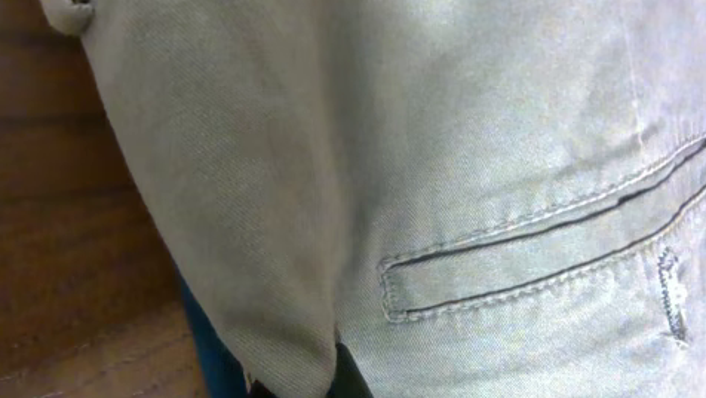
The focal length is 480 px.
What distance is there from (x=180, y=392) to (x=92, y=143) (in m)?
0.06

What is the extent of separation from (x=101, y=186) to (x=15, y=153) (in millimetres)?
17

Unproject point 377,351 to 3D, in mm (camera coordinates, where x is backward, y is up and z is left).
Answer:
(-124, -39, -6)

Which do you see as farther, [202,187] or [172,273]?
[172,273]

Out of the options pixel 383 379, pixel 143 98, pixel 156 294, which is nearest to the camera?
pixel 143 98

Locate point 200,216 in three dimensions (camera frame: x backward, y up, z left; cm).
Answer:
(-8.5, -0.3, 2.8)

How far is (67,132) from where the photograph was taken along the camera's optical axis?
0.307ft

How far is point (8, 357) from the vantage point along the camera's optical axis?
87 mm

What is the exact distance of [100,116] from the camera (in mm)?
97

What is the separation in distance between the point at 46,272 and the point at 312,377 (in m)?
0.06

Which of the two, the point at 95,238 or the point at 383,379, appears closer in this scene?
the point at 95,238

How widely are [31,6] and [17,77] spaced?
0.01 meters

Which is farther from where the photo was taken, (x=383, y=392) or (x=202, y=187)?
(x=383, y=392)

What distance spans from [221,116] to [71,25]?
0.03m

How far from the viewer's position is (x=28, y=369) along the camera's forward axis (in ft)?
0.29

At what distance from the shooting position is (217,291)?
0.283 ft

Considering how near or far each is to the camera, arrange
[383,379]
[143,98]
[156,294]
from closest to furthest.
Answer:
[143,98]
[156,294]
[383,379]

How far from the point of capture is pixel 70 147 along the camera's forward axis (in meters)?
0.09

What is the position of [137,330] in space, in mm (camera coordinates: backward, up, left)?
(-102, -29, 48)

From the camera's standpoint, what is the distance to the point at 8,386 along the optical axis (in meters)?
0.09

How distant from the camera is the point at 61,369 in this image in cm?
9.3

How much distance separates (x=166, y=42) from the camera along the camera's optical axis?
81 mm

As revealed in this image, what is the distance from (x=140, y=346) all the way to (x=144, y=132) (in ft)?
0.16
